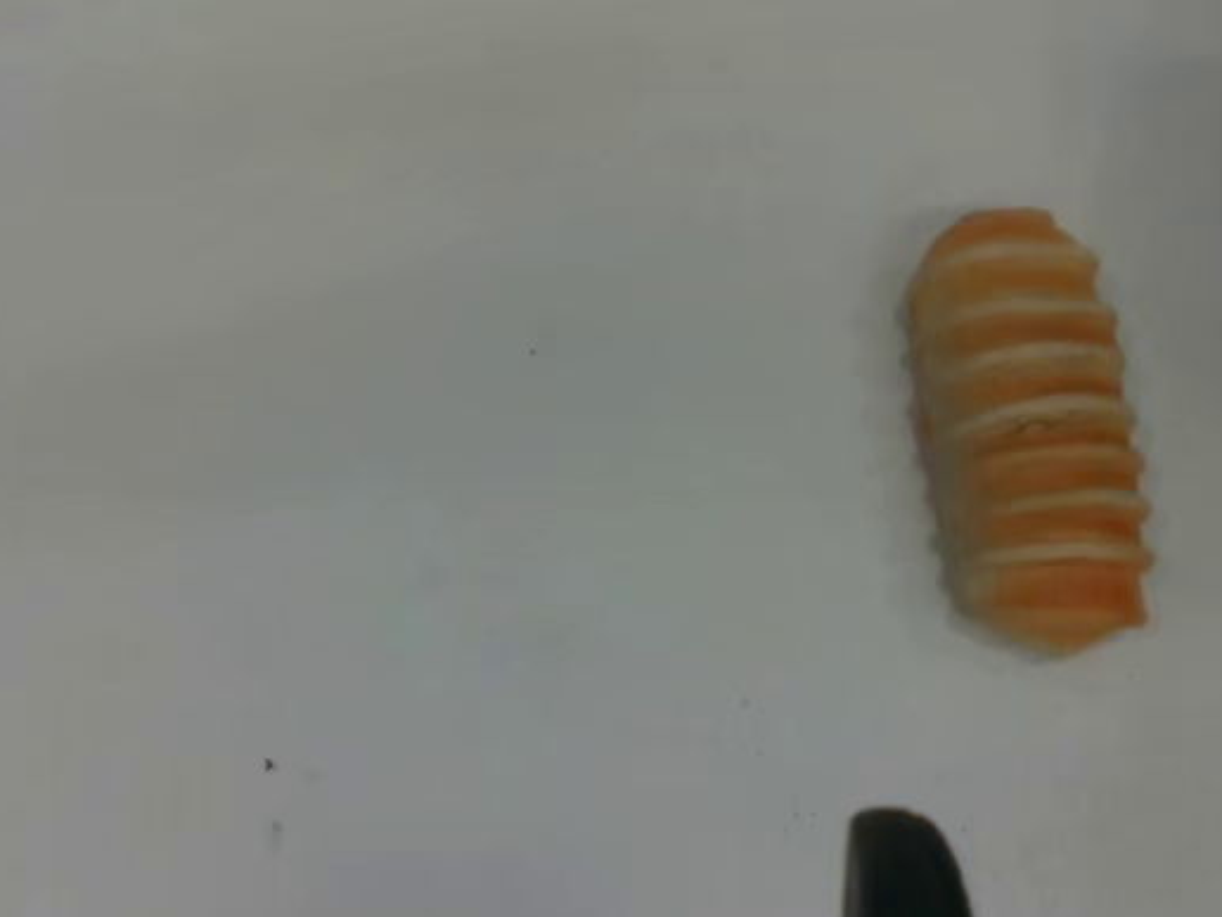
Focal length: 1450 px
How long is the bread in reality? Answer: 137 mm
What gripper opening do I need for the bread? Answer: 61 mm
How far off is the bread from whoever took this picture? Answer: 428 mm
